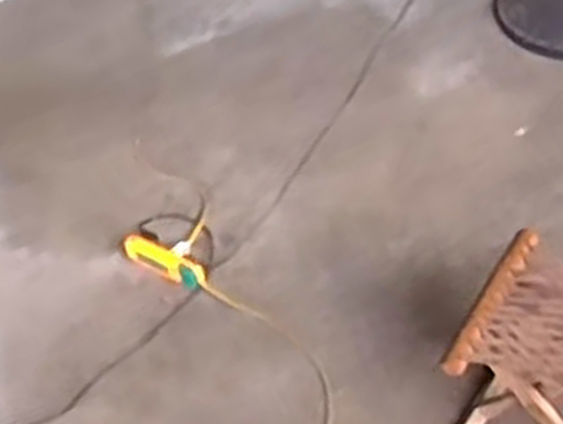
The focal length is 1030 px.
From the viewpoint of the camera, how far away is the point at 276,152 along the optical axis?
93.57 inches

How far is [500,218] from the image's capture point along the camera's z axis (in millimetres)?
2176

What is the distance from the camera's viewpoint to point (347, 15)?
259.9 centimetres

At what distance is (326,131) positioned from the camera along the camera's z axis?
91.47 inches

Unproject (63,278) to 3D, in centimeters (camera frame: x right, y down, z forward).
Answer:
(-44.6, 13.6, 214.9)

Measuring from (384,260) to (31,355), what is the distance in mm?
705

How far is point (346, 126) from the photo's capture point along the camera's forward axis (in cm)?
233.1

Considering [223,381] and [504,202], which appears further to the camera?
[504,202]

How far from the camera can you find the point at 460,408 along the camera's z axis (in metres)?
1.734

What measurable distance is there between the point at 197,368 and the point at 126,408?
0.170 m

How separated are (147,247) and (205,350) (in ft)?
1.053

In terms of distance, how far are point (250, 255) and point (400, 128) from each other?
1.619 feet

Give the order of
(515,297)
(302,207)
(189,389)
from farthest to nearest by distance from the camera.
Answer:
(302,207) → (189,389) → (515,297)

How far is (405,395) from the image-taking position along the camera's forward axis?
184.2 centimetres

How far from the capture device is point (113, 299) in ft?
6.918

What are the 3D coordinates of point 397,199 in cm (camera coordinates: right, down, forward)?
(25.7, -2.9, 227.6)

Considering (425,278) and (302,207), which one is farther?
(302,207)

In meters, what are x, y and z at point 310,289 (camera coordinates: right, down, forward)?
(0.056, 0.149, 1.982)

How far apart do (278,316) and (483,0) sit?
3.555 ft

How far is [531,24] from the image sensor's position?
2632 millimetres

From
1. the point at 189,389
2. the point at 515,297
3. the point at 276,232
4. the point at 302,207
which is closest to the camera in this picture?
the point at 515,297

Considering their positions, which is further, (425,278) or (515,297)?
(425,278)

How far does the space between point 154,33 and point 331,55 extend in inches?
21.11
